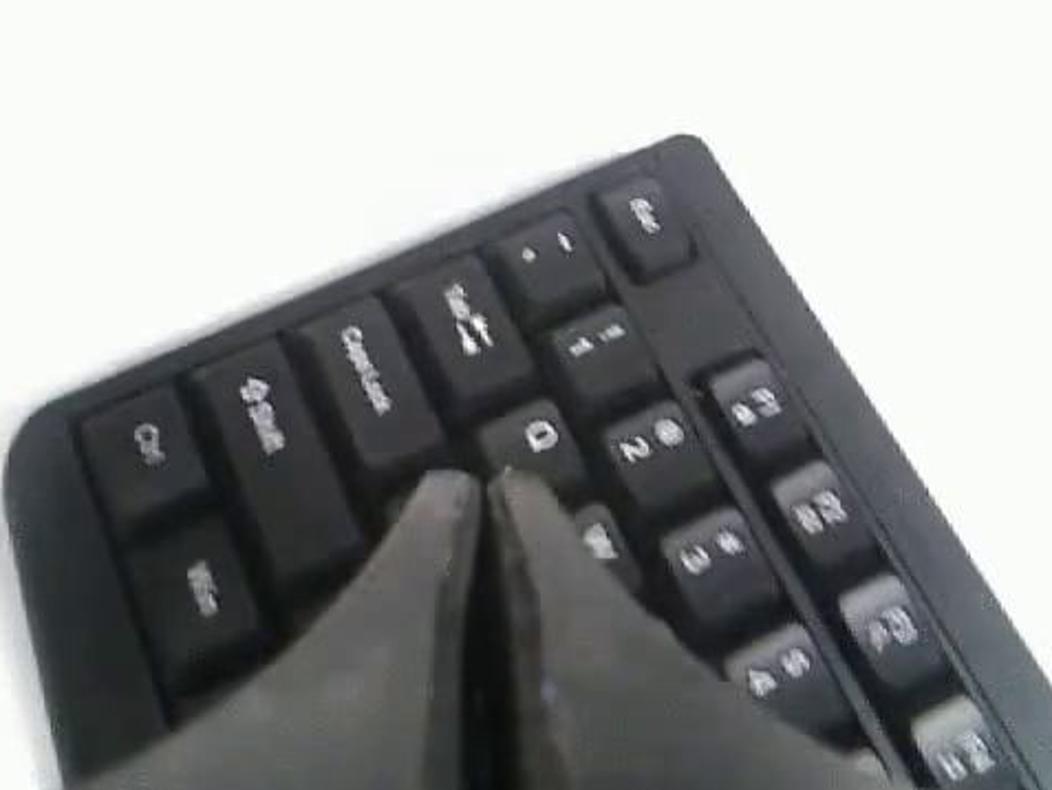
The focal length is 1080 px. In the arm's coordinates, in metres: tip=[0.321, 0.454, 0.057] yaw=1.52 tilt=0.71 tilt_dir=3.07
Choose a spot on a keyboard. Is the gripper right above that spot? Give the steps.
Keyboard: at (609, 336)
Going straight down, the gripper lands at: (459, 640)
Gap right in the image ≈ 0.024 m
Gap up in the image ≈ 0.049 m
Image right, in the arm's axes = (cos(yaw), sin(yaw)) = (cos(1.52), sin(1.52)) = (0.051, 0.999)
Image up, in the arm's axes = (-sin(yaw), cos(yaw)) = (-0.999, 0.051)
Move = gap right × image right + gap up × image up = 0.024 × (0.051, 0.999) + 0.049 × (-0.999, 0.051) = (-0.048, 0.026) m
Goal = tip + move = (0.321, 0.454) + (-0.048, 0.026) = (0.273, 0.480) m
Distance to move = √((-0.048)² + 0.026²) = 0.055 m
Lined up (within 0.02 m)? 0.055 ≥ 0.02, so no
